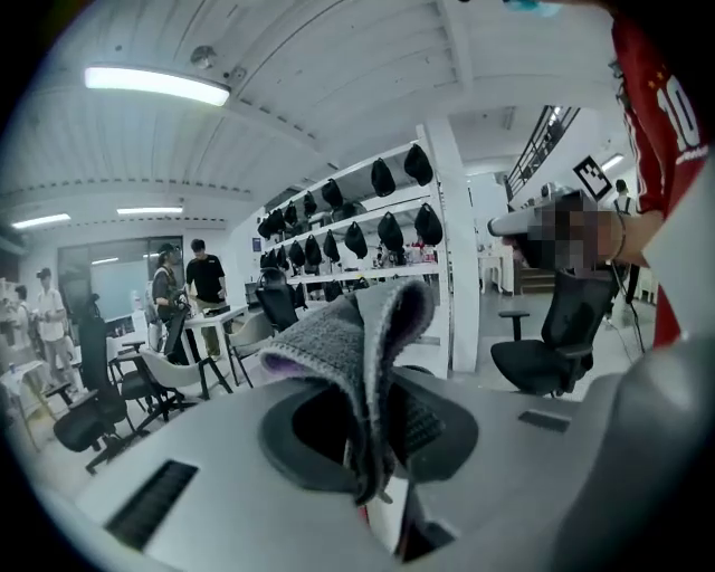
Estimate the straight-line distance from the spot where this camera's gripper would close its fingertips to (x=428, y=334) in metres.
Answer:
1.083

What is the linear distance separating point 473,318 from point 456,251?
0.611 meters

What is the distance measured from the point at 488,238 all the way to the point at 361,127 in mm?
3820

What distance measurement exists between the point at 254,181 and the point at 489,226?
364.7 cm

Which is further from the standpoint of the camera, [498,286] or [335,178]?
[498,286]

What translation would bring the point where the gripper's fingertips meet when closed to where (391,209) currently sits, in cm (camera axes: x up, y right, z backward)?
(55.4, 19.8, -95.6)

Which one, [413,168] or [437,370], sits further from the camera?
[437,370]

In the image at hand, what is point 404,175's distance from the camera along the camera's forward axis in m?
1.360

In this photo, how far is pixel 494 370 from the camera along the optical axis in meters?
1.226

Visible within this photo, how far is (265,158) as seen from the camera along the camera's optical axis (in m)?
1.985

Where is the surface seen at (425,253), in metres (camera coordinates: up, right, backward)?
(0.267, 0.556, -1.392)

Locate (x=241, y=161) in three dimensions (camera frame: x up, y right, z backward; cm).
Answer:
(185.3, -179.4, -189.0)

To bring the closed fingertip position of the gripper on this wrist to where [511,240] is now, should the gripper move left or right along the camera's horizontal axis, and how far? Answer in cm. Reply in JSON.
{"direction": "right", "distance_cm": 21.5}

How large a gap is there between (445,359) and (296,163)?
3.199m

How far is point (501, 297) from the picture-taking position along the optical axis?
2875 mm

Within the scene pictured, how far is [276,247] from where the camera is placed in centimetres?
176.5

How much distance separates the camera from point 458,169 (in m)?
1.188

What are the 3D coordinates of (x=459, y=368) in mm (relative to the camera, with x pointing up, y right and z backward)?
(-803, 939, -1368)

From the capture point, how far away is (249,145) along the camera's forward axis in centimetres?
163.8

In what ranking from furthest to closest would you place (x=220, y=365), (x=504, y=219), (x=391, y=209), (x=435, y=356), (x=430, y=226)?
(x=220, y=365)
(x=435, y=356)
(x=391, y=209)
(x=430, y=226)
(x=504, y=219)

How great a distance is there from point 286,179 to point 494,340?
157.88 inches

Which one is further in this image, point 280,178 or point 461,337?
point 280,178

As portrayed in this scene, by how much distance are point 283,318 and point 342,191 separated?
1346 mm

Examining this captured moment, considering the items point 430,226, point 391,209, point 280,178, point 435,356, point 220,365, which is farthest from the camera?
point 280,178

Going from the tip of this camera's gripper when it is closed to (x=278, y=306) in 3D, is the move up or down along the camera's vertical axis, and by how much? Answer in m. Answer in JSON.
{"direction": "down", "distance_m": 0.129}

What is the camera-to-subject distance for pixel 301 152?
2039 mm

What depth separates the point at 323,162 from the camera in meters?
2.158
